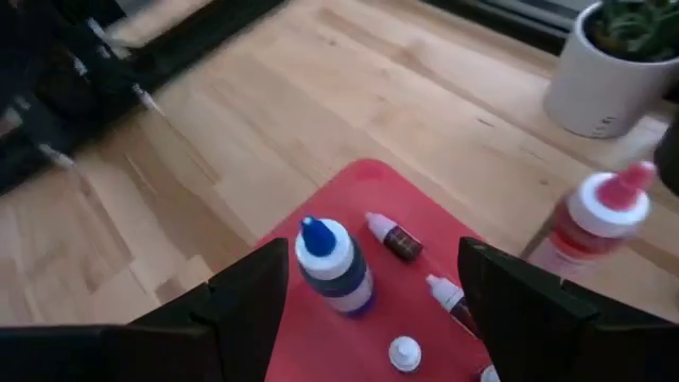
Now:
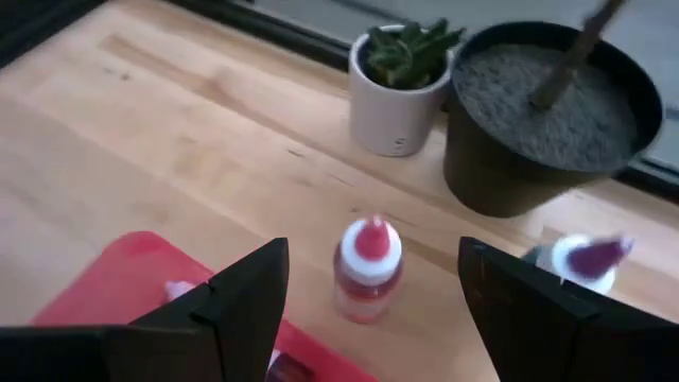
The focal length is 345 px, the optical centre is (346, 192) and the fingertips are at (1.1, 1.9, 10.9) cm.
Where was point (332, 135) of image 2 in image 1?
[525, 110]
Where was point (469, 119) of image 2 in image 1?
out of view
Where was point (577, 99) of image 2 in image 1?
out of view
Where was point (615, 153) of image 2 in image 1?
out of view
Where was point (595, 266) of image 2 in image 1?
out of view
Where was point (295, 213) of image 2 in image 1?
[481, 177]
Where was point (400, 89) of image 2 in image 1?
[631, 60]
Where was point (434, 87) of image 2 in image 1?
[674, 61]
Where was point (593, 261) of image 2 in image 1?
out of view
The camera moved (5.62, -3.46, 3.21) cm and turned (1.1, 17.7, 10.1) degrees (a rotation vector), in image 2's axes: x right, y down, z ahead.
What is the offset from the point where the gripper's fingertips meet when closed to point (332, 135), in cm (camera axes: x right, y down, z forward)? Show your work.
In image 1: (525, 110)
Lens distortion: small
With the camera's turn undone = (525, 110) rotated by (-1.1, -17.7, -10.1) degrees = (391, 106)
Shift in x = 391 - 332 = 59 px
Pixels from centre = 391 - 346 = 45 px
Depth = (focal length × move right - pixels from centre × move ahead) / shift = (345 × 5.62 - 45 × 3.21) / 59 = (1938.9 - 144.45) / 59 = 1794.45 / 59 = 30.4 cm
Right of the camera = (x - centre x) × depth / focal length = (332 - 346) × 30.4 / 345 = -1.2 cm
Down from the camera = (y - centre y) × depth / focal length = (135 - 192) × 30.4 / 345 = -5.0 cm
From the fingertips = (right, down, depth) - fingertips = (-1.2, -5.0, 30.4) - (1.1, 1.9, 10.9) = (-2.3, -6.9, 19.5) cm
If I closed now, would that point be between the fingertips? no
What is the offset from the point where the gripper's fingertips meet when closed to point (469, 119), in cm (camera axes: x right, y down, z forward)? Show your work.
In image 1: out of view, so can't triangulate
Depth by eye ≈ 19.3 cm
Right of the camera = (x - centre x) × depth / focal length = (469 - 346) × 19.3 / 345 = 6.9 cm
Down from the camera = (y - centre y) × depth / focal length = (119 - 192) × 19.3 / 345 = -4.1 cm
From the fingertips = (right, down, depth) - fingertips = (6.9, -4.1, 19.3) - (1.1, 1.9, 10.9) = (5.8, -6.0, 8.4) cm
If I closed now, would that point be between the fingertips? no
